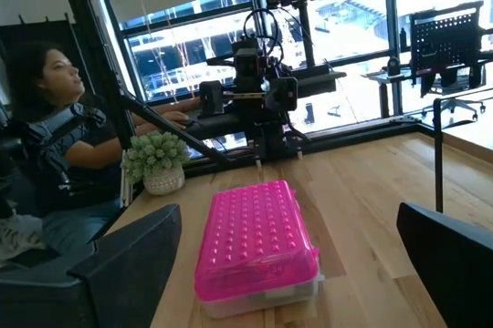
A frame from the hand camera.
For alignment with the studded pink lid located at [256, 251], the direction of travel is left.
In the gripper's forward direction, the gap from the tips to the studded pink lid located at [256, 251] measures 16 cm.
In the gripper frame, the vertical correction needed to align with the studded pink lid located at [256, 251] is 13 cm down.
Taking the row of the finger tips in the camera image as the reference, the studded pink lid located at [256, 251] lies below it.
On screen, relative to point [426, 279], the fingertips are higher.
